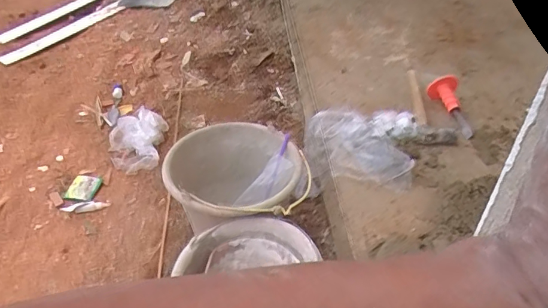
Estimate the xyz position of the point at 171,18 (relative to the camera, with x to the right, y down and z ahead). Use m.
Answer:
(-0.440, -0.585, 1.985)

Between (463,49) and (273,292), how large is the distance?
1.39 meters

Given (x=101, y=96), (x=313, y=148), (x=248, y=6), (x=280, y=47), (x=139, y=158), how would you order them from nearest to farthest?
1. (x=313, y=148)
2. (x=139, y=158)
3. (x=101, y=96)
4. (x=280, y=47)
5. (x=248, y=6)

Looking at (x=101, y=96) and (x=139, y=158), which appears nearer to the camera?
(x=139, y=158)

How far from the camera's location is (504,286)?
22.0 cm

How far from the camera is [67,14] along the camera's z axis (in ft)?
6.84

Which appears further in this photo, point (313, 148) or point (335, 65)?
point (335, 65)

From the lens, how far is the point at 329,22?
161.1 centimetres

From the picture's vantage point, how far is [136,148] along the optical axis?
1255 mm

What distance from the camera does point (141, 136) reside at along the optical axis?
1.25 meters

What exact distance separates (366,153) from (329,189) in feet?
0.38

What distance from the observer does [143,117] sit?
1.26m

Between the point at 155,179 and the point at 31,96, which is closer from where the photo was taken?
the point at 155,179

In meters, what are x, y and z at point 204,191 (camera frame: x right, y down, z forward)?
(-0.167, 0.090, 1.104)

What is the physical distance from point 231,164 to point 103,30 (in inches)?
47.03

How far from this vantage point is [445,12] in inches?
66.29

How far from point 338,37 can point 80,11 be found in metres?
1.32

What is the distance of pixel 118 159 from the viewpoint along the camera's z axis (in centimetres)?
127.3

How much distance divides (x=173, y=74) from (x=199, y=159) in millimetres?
629

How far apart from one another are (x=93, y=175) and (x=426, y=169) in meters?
0.86

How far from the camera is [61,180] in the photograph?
1.23 meters

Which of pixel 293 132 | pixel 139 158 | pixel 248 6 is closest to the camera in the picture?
pixel 139 158

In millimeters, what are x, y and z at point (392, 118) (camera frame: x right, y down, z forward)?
(295, -89, 1149)
